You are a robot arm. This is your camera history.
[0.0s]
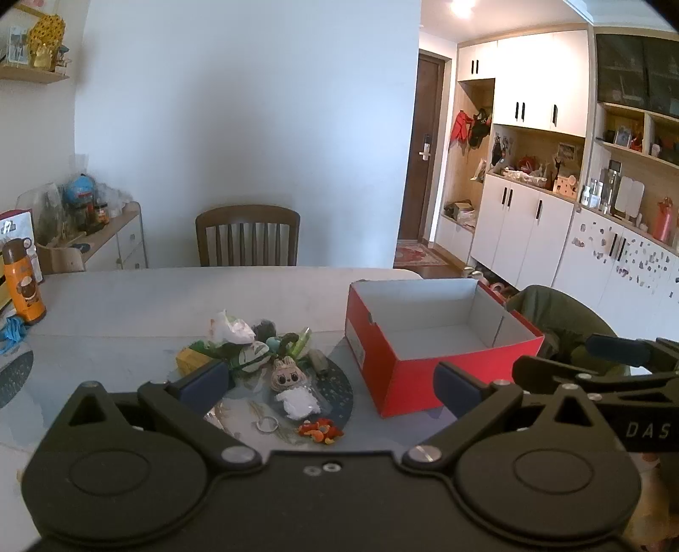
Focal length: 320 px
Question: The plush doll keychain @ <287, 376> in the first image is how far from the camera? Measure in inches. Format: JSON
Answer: {"estimate_in": 17.5}

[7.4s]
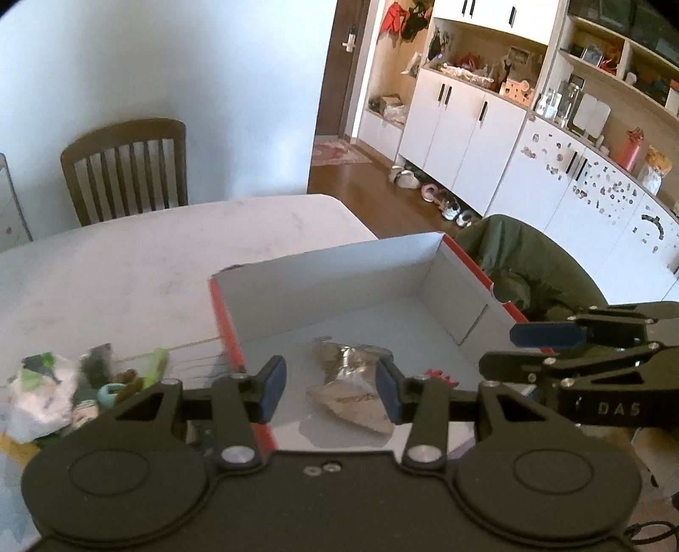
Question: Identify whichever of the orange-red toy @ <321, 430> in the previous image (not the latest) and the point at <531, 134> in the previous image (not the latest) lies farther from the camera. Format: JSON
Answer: {"estimate": "point at <531, 134> in the previous image (not the latest)"}

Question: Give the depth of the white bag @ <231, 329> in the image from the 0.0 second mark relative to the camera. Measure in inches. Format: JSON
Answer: {"estimate_in": 17.4}

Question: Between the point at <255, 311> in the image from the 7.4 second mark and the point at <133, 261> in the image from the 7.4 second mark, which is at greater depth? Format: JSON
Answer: {"estimate": "point at <133, 261> in the image from the 7.4 second mark"}

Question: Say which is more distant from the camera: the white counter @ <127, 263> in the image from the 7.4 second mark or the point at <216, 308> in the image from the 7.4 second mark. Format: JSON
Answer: {"estimate": "white counter @ <127, 263> in the image from the 7.4 second mark"}

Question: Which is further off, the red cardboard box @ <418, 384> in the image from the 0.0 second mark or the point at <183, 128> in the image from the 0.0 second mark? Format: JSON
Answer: {"estimate": "point at <183, 128> in the image from the 0.0 second mark"}

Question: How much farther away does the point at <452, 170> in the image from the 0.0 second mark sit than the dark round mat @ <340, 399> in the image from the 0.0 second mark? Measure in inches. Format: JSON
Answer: {"estimate_in": 100.5}

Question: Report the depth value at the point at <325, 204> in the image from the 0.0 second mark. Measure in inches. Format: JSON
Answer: {"estimate_in": 58.0}

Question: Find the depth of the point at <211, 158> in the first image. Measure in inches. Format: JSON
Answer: {"estimate_in": 48.9}

